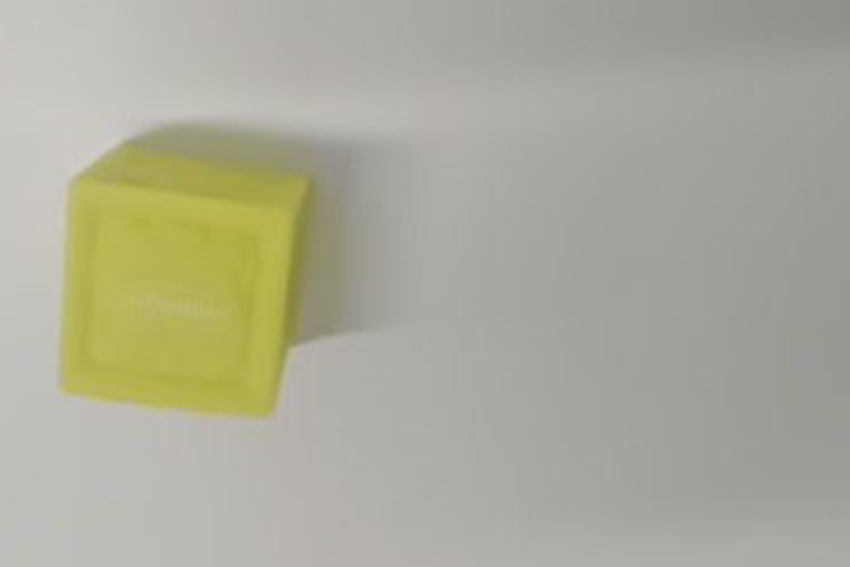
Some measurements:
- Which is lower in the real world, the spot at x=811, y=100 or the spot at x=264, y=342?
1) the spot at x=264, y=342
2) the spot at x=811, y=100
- 2) the spot at x=811, y=100
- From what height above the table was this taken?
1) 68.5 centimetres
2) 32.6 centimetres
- 2) 32.6 centimetres
